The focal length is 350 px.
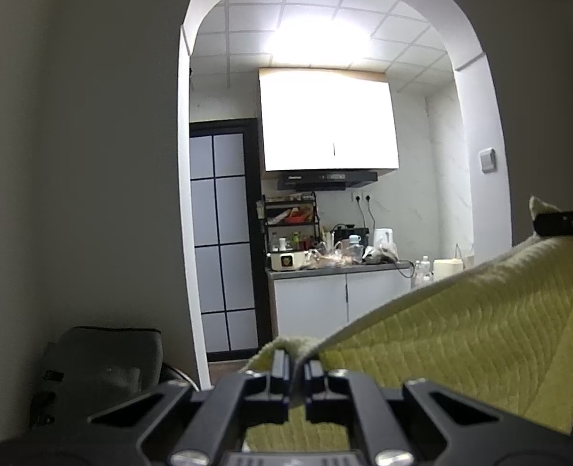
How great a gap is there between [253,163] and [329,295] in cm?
122.0

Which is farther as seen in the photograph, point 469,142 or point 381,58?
point 381,58

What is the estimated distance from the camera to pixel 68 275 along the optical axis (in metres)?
0.917

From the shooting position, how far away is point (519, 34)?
114.6 cm

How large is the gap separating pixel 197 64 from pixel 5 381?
7.377ft

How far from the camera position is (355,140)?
95.14 inches

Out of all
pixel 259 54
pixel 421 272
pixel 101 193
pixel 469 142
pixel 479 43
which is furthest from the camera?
pixel 421 272

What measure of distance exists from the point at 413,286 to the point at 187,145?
1.945 metres

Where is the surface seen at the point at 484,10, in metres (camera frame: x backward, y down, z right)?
(-1.122, -1.017, 0.852)

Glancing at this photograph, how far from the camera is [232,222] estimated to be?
2.740 m

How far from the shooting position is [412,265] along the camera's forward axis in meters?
2.332

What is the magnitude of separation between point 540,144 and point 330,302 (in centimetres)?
161.7

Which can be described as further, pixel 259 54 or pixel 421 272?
pixel 421 272

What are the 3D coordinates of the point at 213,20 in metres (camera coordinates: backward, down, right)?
(-1.691, -1.222, -0.413)

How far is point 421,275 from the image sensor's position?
2505 millimetres

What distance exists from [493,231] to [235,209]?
1.960 meters

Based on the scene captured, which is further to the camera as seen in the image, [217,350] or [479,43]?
[217,350]

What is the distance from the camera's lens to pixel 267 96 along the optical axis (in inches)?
92.69

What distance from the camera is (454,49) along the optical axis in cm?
129.3

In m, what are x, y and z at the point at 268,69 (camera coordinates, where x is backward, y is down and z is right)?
(-2.363, -1.208, -0.134)

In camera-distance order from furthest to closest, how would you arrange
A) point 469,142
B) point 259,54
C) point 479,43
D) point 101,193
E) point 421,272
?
point 421,272 > point 259,54 > point 469,142 > point 479,43 > point 101,193

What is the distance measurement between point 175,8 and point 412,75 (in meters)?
2.127

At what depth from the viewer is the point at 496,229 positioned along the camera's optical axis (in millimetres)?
1209
